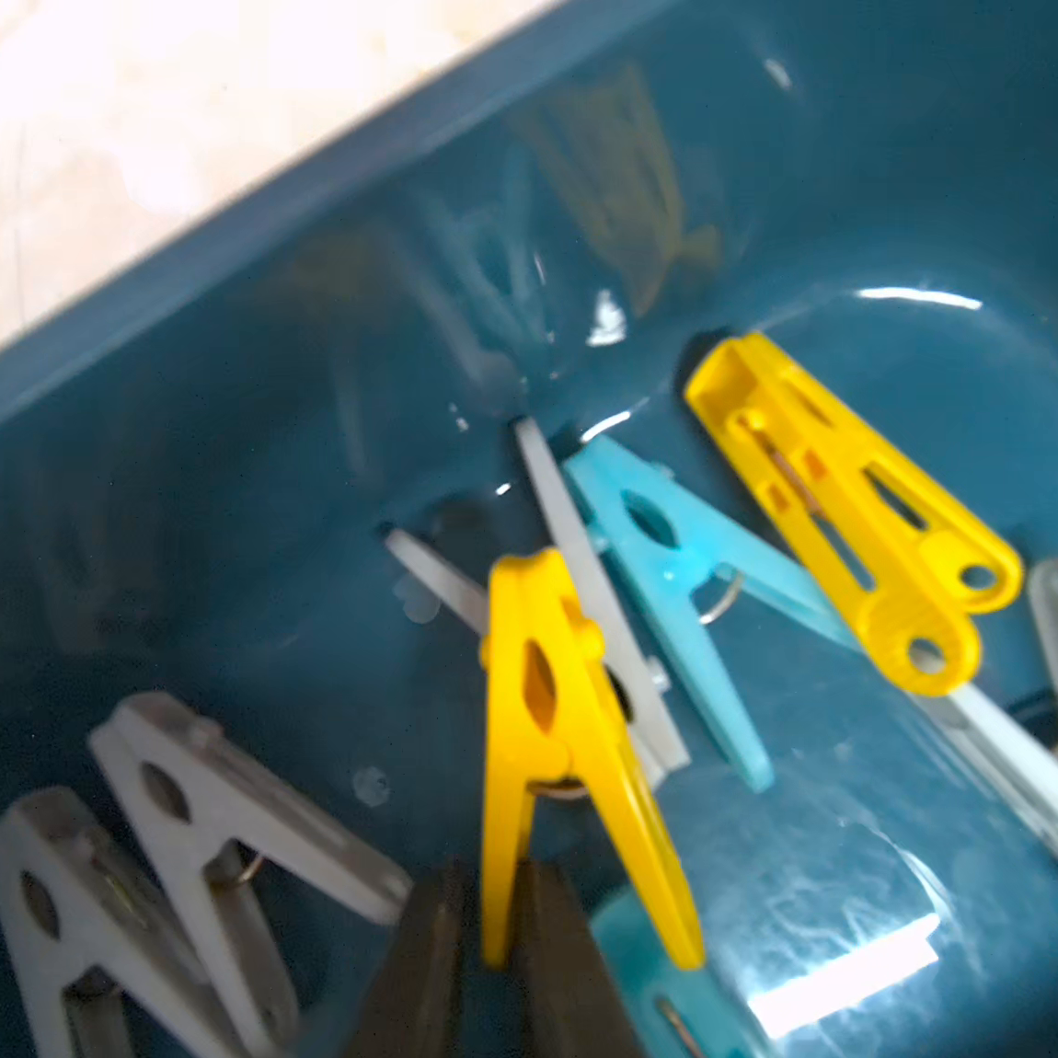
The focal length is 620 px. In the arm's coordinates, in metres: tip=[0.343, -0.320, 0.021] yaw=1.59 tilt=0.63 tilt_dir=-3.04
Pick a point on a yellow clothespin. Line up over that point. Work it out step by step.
Yellow clothespin: at (556, 746)
Spot straight below the gripper: (485, 896)
Offset right in the image ≈ 0.011 m
Offset up in the image ≈ 0.022 m
Image right, in the arm's axes = (cos(yaw), sin(yaw)) = (cos(1.59), sin(1.59)) = (-0.019, 1.000)
Image up, in the arm's axes = (-sin(yaw), cos(yaw)) = (-1.000, -0.019)
Move = offset right × image right + offset up × image up = 0.011 × (-0.019, 1.000) + 0.022 × (-1.000, -0.019) = (-0.022, 0.011) m
New position = tip + move = (0.343, -0.320) + (-0.022, 0.011) = (0.321, -0.309) m
Length of the move = √((-0.022)² + 0.011²) = 0.025 m
Lined up before the move (within 0.02 m)? 0.025 ≥ 0.02, so no
